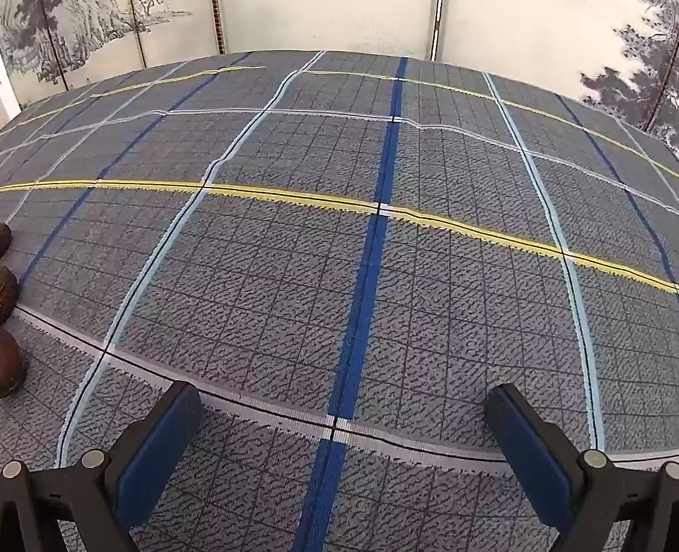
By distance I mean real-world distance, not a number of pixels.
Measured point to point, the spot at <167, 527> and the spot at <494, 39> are 792 millimeters apart.
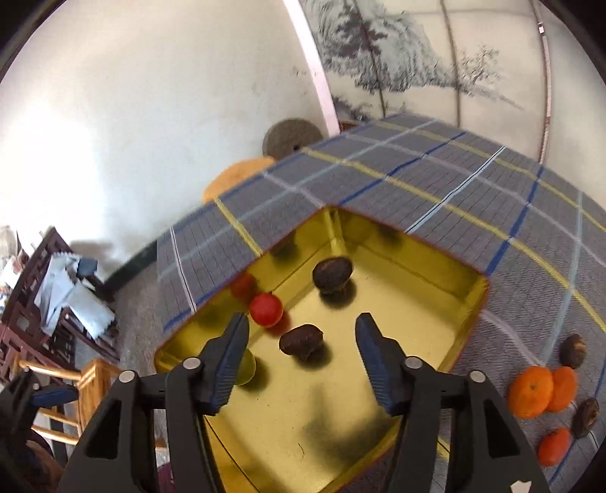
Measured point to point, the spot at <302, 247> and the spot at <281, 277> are 37 millimeters apart.
